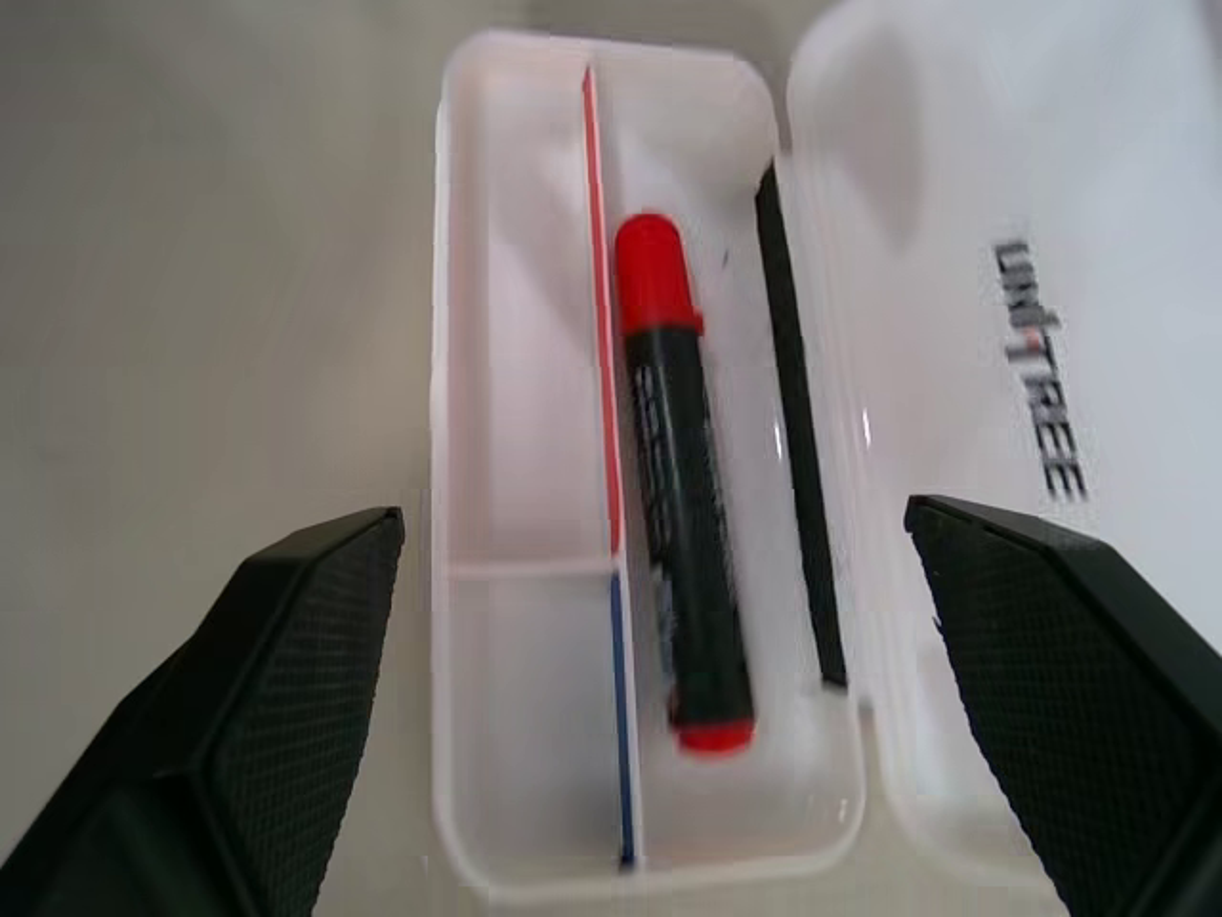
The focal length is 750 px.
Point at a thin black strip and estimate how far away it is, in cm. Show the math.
Position in the image: (774, 247)
Opposite edges: (765, 175), (833, 684)
Size in pixels = sqrt((833 - 765)^2 + (684 - 175)^2) = 514 px
Actual size: about 12.7 cm
Depth = focal length * actual size / size in pixels = 750 * 12.7 / 514 = 18.5 cm
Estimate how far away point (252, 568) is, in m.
0.075
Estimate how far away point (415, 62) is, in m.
0.201
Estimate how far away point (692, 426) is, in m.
0.170
